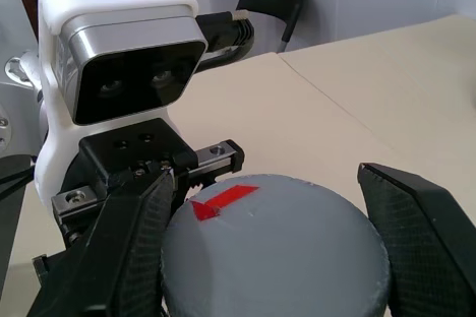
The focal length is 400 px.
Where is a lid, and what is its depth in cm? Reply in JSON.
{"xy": [272, 256], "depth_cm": 7.8}
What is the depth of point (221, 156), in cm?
16.3
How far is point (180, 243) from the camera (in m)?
0.084
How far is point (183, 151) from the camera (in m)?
0.156
